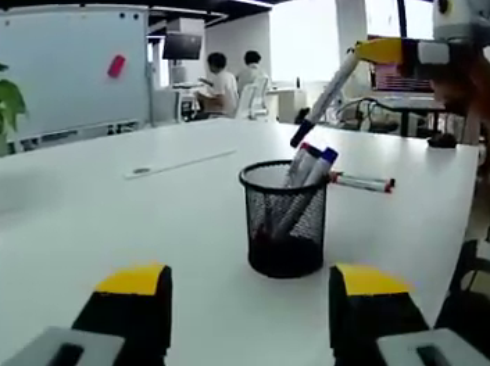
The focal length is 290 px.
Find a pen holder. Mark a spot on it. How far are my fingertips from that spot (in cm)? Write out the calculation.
Where the fingertips would meet: at (236, 254), depth ≈ 12.4 cm
Pen holder: at (286, 216), depth ≈ 25.5 cm
Forward = object depth - fingertip depth = 25.5 - 12.4 = 13.1 cm
Right of the fingertips ≈ 4.3 cm
Down from the fingertips ≈ 1.7 cm
Distance = √(forward² + right² + down²) = √(13.1² + 4.3² + 1.7²) = 13.9 cm
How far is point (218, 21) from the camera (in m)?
6.406
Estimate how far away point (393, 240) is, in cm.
30.9
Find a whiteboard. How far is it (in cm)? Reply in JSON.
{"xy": [58, 53], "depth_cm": 114.0}
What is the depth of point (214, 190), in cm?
51.5
